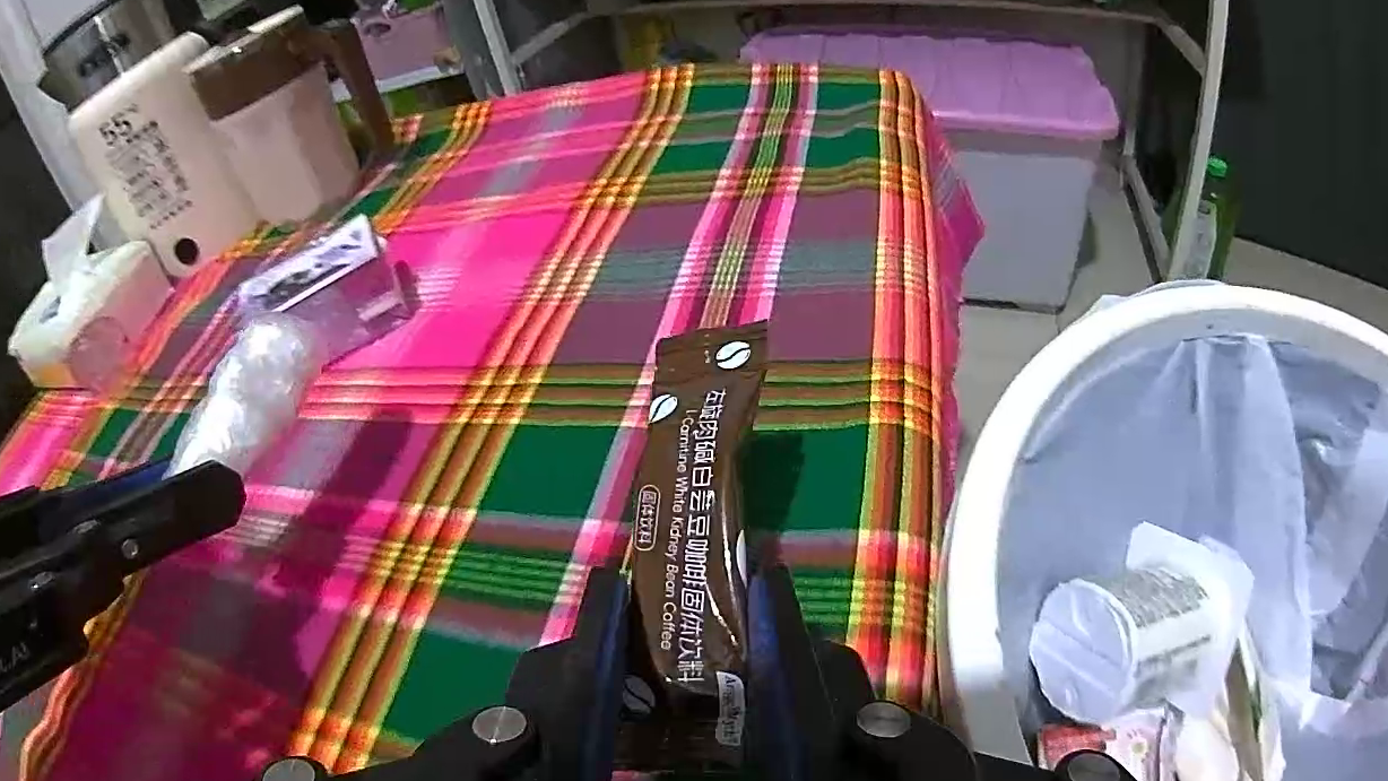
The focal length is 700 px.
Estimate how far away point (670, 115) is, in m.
0.370
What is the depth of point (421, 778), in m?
0.067
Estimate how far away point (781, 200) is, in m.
0.284
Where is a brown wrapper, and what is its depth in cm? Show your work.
Pixel: (688, 553)
Endpoints: (631, 541), (745, 548)
Span in pixels = sqrt((745 - 631)^2 + (548 - 541)^2) = 114 px
Actual span: about 2.1 cm
Distance = focal length * actual span / span in pixels = 700 * 2.1 / 114 = 12.9 cm
